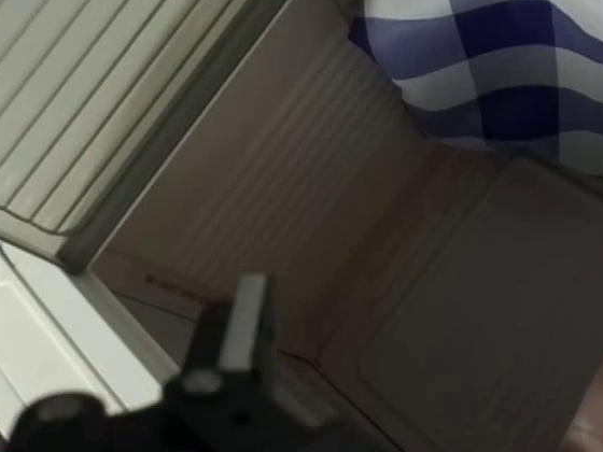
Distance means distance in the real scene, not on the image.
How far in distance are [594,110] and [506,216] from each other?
0.146 metres

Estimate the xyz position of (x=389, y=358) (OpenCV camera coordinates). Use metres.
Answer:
(0.062, 0.093, 0.553)

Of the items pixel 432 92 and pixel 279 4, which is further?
pixel 432 92

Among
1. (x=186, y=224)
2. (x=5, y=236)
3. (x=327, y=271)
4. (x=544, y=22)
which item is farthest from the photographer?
(x=327, y=271)

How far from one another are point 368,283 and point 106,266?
22.4 cm

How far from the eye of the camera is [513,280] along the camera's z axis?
20.88 inches

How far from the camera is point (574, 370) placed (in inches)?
19.54

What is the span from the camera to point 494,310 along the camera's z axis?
1.739ft

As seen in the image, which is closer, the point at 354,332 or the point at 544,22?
the point at 544,22

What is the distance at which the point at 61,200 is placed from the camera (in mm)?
313

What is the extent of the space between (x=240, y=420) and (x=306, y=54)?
1.069 ft

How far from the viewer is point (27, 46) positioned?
0.282m

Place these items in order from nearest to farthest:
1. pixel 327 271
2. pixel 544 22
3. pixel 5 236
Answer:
pixel 5 236
pixel 544 22
pixel 327 271

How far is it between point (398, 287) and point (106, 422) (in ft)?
1.525

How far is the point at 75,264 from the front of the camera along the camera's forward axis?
0.325 meters

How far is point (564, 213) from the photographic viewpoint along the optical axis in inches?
20.73

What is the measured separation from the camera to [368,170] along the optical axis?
0.508 m

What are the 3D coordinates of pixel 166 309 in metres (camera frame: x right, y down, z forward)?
(-0.075, 0.046, 0.446)

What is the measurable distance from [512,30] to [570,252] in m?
0.203

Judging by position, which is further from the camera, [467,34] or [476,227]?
[476,227]

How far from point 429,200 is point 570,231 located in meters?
0.099

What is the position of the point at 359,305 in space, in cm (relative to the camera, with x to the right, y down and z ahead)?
(4.2, 5.7, 56.5)

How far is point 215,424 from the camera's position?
107mm
